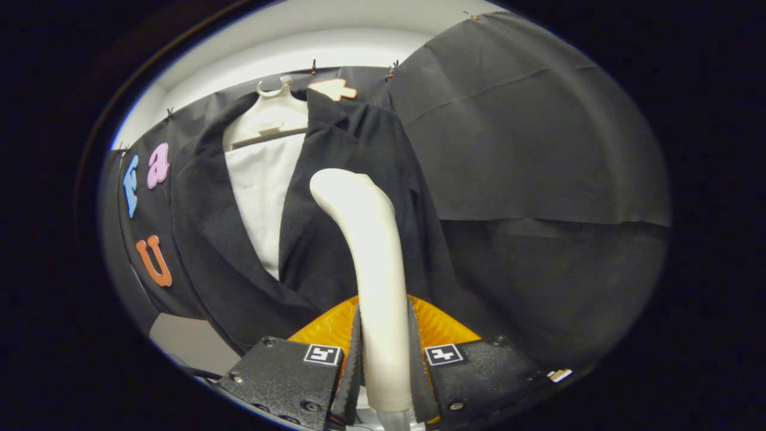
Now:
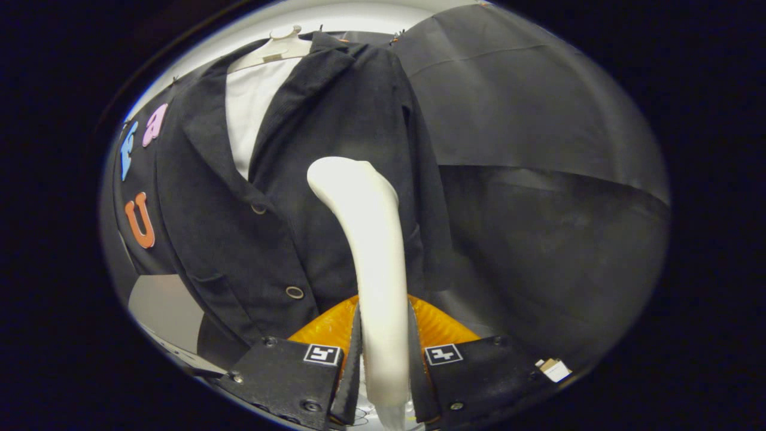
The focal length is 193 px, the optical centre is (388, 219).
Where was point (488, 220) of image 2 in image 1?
[495, 266]
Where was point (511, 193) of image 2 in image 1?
[516, 242]
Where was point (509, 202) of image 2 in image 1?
[514, 250]
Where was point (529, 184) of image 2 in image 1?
[532, 233]
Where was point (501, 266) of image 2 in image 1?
[510, 303]
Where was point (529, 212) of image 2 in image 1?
[533, 258]
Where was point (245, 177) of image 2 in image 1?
[275, 279]
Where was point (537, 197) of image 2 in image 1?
[539, 244]
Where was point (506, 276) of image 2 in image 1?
[515, 312]
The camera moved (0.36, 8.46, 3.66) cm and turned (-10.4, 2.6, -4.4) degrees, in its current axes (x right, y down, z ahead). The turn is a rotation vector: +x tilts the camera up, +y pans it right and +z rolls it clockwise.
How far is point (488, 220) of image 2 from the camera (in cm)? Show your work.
Same point in image 1: (495, 266)
Lens distortion: too large to triangulate
Depth by eye ≈ 47.1 cm
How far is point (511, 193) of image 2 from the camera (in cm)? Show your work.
Same point in image 1: (516, 242)
Lens distortion: too large to triangulate
Depth by eye ≈ 37.9 cm
